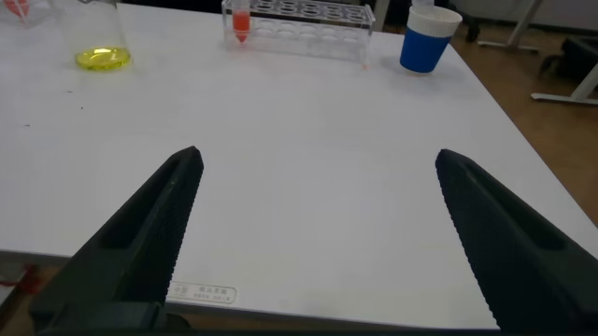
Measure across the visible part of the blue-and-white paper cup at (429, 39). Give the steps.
Real size ≈ 6.4 cm
Opposite edges: (405, 34), (447, 43)
Size in the image = √((447 - 405)² + (43 - 34)²) = 43 px
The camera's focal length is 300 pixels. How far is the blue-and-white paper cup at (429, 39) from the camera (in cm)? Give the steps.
Distance = focal length × real size / size in the image = 300 × 6.4 / 43 = 44.7 cm
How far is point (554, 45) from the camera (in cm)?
283.8
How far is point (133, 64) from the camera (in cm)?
44.8
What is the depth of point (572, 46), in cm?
215.7
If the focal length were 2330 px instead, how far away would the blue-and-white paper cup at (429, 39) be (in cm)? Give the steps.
Distance = focal length × real size / size in the image = 2330 × 6.4 / 43 = 346.8 cm
